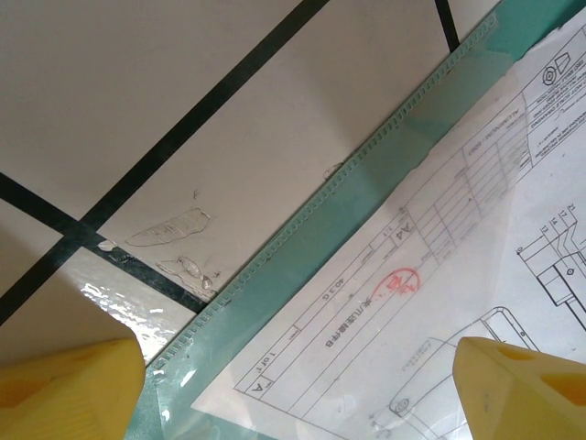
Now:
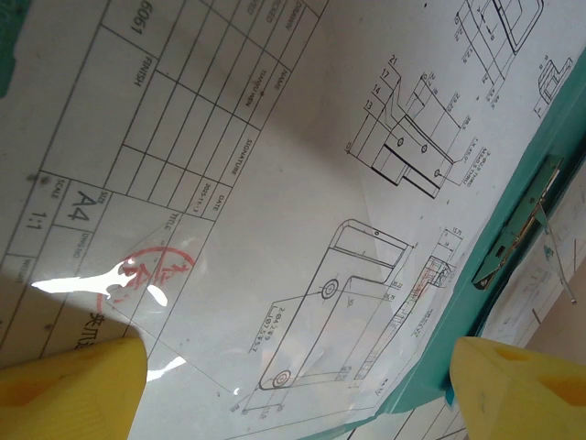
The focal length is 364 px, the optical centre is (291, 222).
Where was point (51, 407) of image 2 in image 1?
on the gripper
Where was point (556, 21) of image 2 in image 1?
out of view
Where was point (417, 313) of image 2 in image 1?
hidden
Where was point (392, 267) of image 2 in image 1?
hidden
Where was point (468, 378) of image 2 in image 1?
on the gripper
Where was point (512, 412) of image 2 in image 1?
on the gripper
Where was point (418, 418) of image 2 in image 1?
out of view
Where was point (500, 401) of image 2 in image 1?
on the gripper
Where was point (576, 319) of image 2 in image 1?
out of view
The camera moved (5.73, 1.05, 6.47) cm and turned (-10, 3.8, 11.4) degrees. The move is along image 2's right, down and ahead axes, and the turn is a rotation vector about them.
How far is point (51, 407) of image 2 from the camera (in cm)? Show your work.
Same point in image 1: it moves with the camera, so can't triangulate
Estimated depth ≈ 6.0 cm
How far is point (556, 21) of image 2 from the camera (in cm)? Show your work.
Same point in image 1: out of view, so can't triangulate
Estimated depth ≈ 15.3 cm
